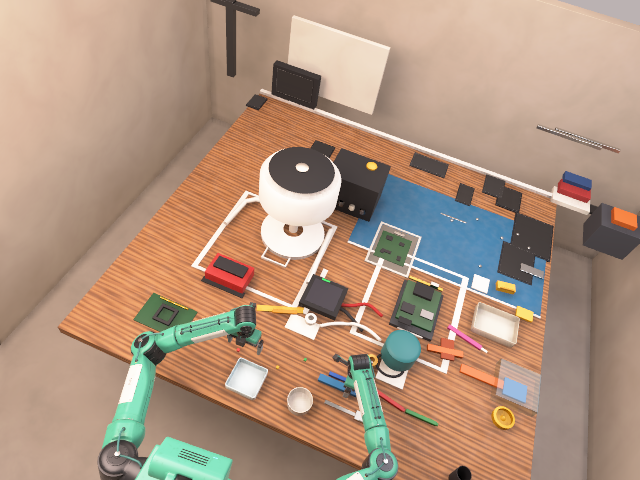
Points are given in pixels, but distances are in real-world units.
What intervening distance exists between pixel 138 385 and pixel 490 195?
2.15 meters

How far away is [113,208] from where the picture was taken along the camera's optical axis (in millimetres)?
3189

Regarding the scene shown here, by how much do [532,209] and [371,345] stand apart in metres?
1.37

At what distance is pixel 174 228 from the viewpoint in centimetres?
235.3

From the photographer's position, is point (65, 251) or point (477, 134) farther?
point (477, 134)

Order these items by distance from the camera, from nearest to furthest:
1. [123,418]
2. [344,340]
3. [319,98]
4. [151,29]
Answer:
[123,418] → [344,340] → [151,29] → [319,98]

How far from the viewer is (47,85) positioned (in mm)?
2276

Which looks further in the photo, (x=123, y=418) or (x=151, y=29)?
(x=151, y=29)

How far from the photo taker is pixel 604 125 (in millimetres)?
2901

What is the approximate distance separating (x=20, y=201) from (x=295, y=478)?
195.8 cm

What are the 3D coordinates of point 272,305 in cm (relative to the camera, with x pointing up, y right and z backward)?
(-29.5, -21.4, -216.2)

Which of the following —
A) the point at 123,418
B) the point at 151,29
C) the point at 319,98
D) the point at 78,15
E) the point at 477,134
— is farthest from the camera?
the point at 319,98

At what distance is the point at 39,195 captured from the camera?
2.50 meters

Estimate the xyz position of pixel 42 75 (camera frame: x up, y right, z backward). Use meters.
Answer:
(0.763, -1.287, -2.227)

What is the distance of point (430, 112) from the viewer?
327.3 cm

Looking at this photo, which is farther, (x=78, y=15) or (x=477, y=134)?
(x=477, y=134)

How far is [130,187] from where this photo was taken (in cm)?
328.8

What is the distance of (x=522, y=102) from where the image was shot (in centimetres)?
298.8

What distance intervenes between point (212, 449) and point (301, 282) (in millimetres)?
1013

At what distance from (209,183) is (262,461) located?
1.47 metres

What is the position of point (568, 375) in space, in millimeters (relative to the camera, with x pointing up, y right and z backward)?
(-849, 1558, -3009)

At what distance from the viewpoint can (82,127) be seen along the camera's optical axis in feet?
8.57

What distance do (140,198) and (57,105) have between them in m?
1.10
